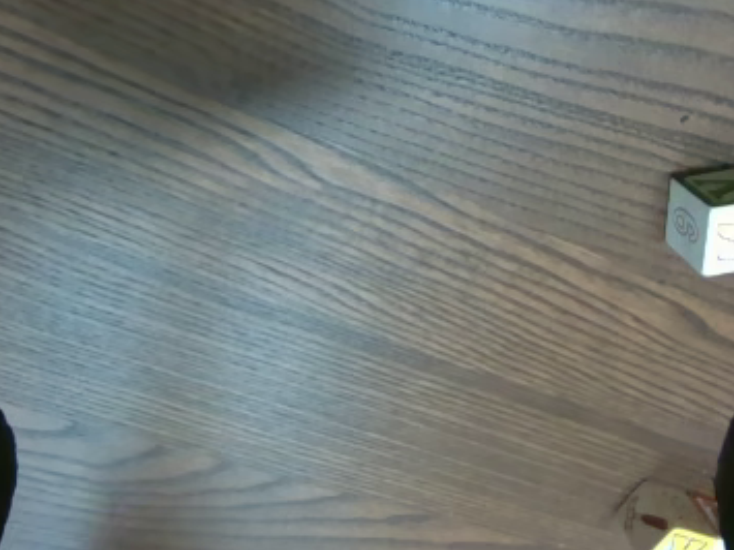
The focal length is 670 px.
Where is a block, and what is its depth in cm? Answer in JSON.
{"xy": [722, 205], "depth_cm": 24.6}
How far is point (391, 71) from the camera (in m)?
0.24
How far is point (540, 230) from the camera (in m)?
0.28
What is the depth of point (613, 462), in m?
0.34
